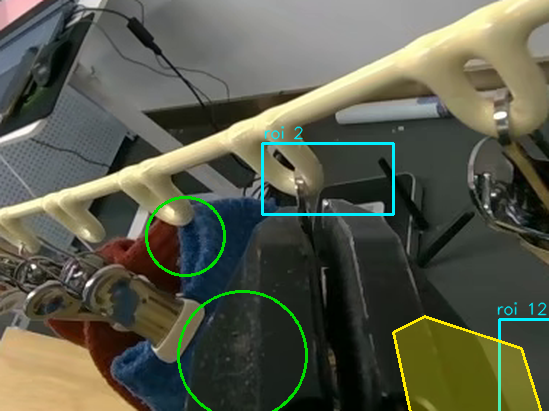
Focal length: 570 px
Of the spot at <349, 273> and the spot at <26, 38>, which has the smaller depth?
The spot at <349, 273>.
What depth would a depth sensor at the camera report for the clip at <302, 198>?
About 9.6 centimetres.
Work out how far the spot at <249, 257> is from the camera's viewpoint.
About 8.1 centimetres.
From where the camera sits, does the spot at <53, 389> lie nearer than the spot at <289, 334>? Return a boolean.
False
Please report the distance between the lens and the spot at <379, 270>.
About 7.5 centimetres.
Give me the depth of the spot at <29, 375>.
About 56.4 centimetres.
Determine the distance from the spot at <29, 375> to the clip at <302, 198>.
About 55.4 centimetres.
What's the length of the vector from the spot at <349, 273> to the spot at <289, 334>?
About 1.5 centimetres.
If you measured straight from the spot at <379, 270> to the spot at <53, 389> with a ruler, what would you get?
About 53.1 centimetres.
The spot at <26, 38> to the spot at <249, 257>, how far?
About 132.9 centimetres.
